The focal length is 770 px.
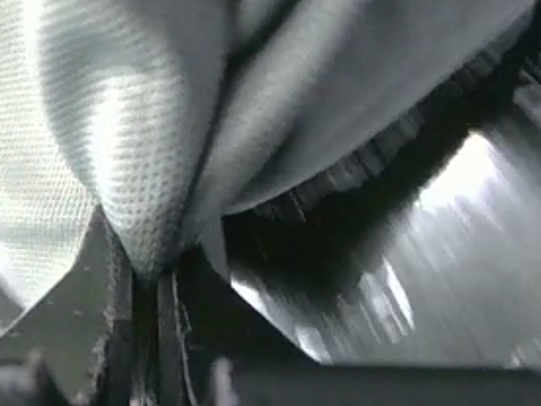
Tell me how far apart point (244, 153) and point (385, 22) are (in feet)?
0.13

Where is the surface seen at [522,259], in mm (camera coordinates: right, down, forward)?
(52, 11, 173)

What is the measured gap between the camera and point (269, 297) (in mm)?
218

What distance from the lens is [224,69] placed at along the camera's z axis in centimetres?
11.6

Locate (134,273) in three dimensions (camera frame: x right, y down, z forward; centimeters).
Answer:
(-1.9, 1.0, 10.8)

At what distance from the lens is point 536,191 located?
16.6 centimetres

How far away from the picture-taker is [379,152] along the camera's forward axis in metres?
0.18

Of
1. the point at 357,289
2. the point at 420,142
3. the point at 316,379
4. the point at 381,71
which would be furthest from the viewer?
the point at 357,289

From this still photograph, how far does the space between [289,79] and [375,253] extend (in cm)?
8.6

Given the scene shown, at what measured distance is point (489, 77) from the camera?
0.16 m

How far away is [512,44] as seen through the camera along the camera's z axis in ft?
0.51

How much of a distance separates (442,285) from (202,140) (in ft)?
0.30

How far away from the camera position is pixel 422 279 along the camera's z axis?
18.9 cm

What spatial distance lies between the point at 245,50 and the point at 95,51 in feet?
0.08

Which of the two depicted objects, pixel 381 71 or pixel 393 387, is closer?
pixel 393 387

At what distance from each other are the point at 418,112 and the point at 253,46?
2.57 inches

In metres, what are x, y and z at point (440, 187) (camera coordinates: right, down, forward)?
(0.037, -0.004, 0.177)

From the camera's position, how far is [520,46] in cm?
15.5

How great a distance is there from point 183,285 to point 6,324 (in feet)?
0.75

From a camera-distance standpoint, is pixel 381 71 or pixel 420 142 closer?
pixel 381 71

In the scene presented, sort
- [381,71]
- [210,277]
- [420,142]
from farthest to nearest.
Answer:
1. [420,142]
2. [381,71]
3. [210,277]

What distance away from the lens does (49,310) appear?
9.2 centimetres

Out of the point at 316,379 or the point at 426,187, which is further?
the point at 426,187
